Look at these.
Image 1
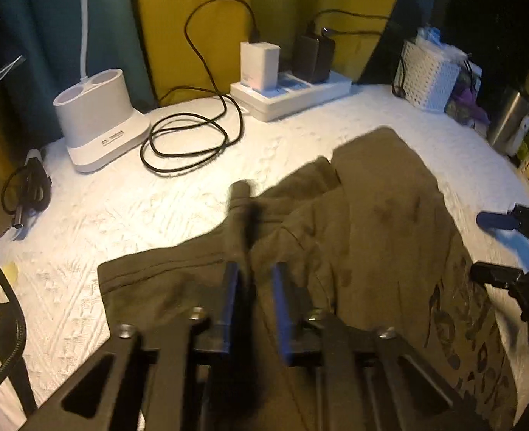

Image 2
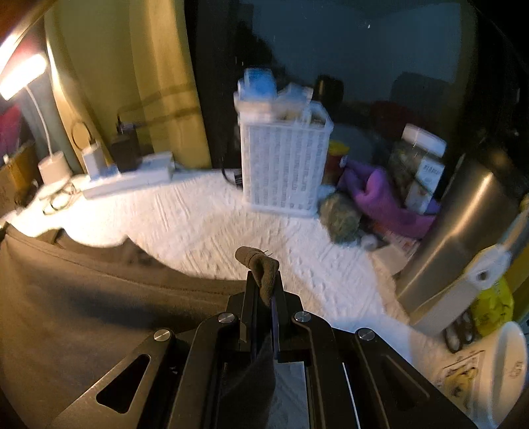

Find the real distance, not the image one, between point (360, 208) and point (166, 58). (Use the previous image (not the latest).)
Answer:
The straight-line distance between point (360, 208) and point (166, 58) is 10.6 in.
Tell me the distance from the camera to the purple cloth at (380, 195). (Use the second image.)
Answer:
The distance between the camera and the purple cloth at (380, 195) comes out to 7.5 in.
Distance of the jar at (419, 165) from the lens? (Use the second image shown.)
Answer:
Seen from the camera, the jar at (419, 165) lies at a depth of 7.4 in.
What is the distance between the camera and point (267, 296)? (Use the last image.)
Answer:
The camera is separated from point (267, 296) by 3.9 in.
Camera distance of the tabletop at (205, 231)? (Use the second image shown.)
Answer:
From where the picture was taken, the tabletop at (205, 231) is about 9.1 in away.
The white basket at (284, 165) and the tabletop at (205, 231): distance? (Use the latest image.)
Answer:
Taking depth into account, the white basket at (284, 165) and the tabletop at (205, 231) are 4.6 in apart.
